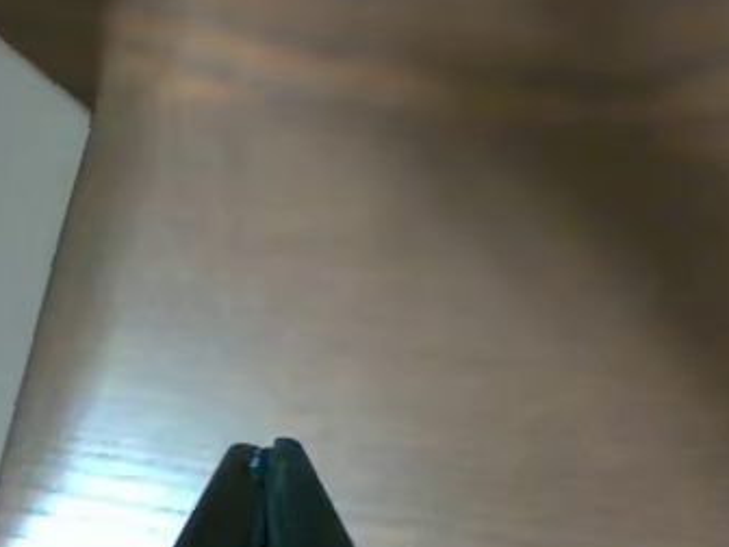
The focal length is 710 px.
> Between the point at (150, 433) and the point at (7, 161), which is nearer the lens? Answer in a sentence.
The point at (7, 161) is closer.
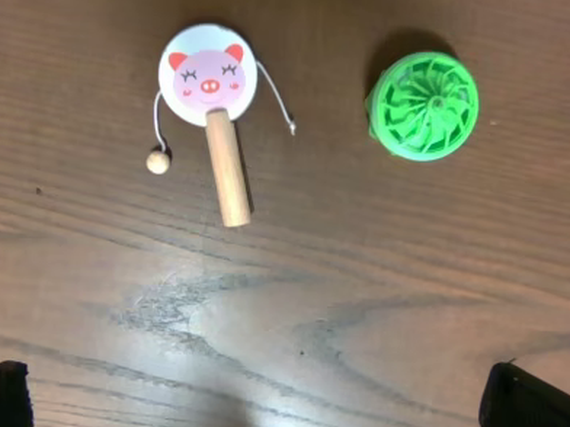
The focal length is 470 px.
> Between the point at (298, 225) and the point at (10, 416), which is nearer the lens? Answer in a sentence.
The point at (10, 416) is closer.
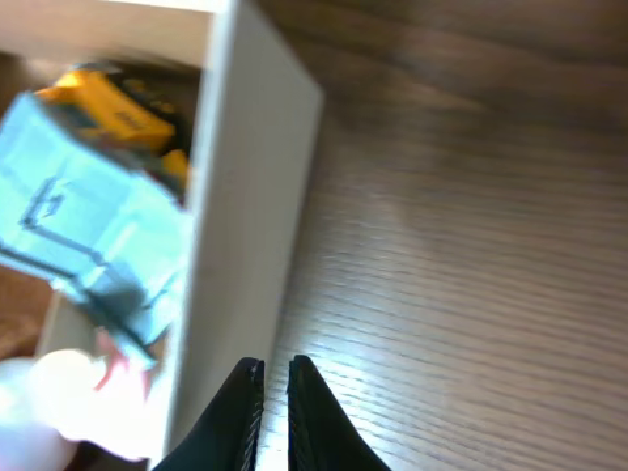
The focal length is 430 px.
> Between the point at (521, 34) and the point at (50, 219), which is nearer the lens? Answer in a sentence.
The point at (50, 219) is closer.
